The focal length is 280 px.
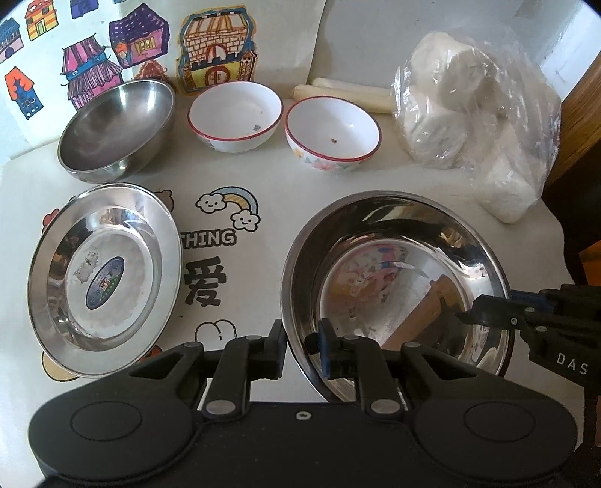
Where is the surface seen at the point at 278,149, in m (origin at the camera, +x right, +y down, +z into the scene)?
(-0.024, -0.107, 0.262)

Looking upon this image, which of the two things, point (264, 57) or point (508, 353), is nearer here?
point (508, 353)

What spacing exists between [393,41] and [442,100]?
0.103m

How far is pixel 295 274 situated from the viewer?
0.544 feet

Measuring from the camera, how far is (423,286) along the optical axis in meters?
0.199

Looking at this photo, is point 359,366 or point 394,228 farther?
point 394,228

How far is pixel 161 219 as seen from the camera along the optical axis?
7.77 inches

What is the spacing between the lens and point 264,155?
0.843 feet

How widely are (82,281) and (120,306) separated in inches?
1.94

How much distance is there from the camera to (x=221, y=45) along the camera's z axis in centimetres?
21.3

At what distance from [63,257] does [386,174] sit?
324 millimetres

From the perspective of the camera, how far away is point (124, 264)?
20.0 cm

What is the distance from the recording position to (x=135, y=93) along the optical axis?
21.3 cm

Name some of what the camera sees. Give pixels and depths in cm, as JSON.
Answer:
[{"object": "steel bowl", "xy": [116, 127], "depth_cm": 21.6}, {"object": "plastic bag", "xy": [477, 124], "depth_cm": 21.9}, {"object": "smaller steel plate", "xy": [105, 277], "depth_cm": 19.4}]

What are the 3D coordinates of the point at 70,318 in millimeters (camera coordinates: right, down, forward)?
(-199, 51, 175)

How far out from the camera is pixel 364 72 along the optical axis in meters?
0.272

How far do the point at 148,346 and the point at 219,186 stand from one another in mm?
148

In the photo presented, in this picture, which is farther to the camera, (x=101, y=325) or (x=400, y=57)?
(x=400, y=57)
